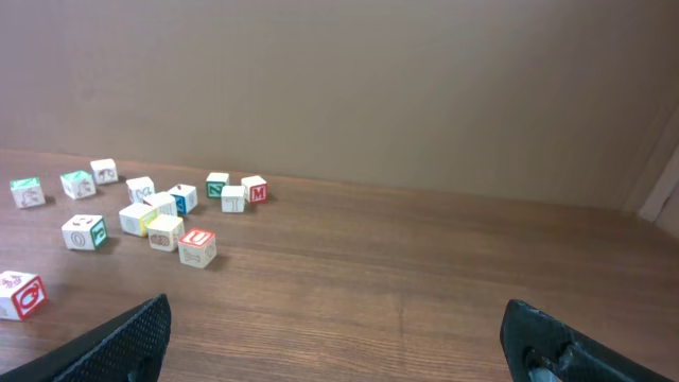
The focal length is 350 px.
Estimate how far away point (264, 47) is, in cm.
54.5
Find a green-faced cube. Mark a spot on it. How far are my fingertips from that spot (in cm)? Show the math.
Where the fingertips would meet: at (335, 316), depth ≈ 9.5 cm
Green-faced cube: at (83, 229), depth ≈ 38.5 cm
Forward = object depth - fingertip depth = 38.5 - 9.5 = 29.0 cm
Right of the fingertips ≈ -28.5 cm
Down from the fingertips ≈ 1.0 cm
Distance = sqrt(forward^2 + right^2 + down^2) = sqrt(29.0^2 + (-28.5)^2 + 1.0^2) = 40.7 cm
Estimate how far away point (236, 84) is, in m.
0.572
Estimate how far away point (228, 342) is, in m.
0.303
